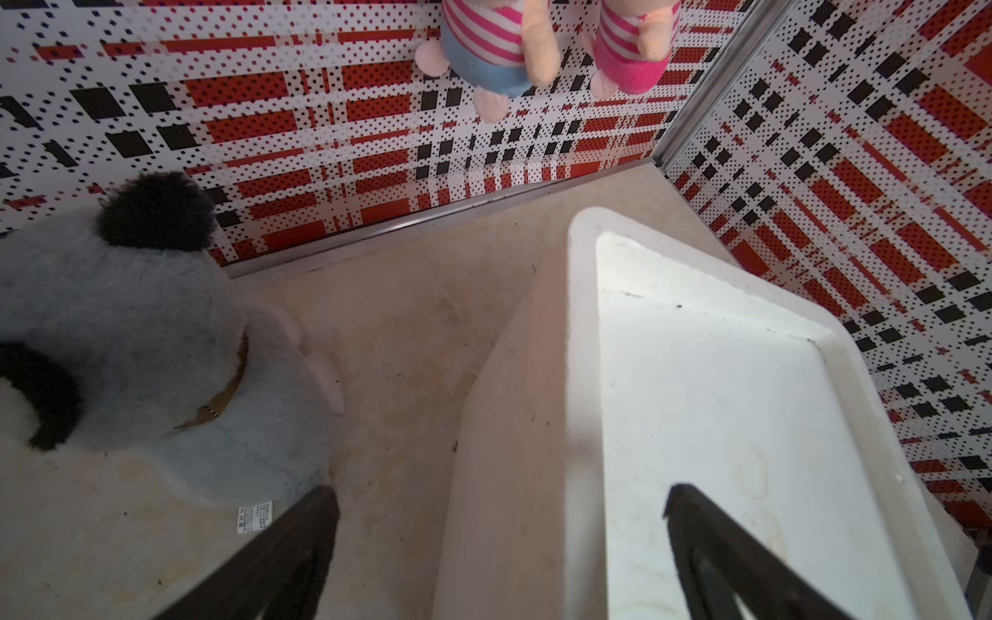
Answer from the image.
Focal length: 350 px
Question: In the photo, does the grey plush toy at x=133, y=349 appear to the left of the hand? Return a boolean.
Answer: True

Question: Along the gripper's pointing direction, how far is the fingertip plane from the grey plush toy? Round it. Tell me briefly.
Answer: 7 centimetres.

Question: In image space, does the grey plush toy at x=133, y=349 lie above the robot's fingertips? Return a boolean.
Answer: True.

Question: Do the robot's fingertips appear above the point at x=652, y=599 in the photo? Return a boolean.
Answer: True.

